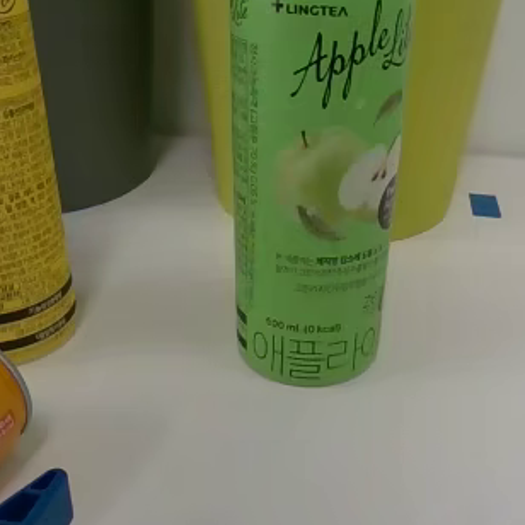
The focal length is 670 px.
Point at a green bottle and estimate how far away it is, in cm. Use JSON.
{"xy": [321, 11], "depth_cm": 20.2}
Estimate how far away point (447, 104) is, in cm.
36.8
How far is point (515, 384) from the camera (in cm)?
29.0
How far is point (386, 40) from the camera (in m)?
0.212
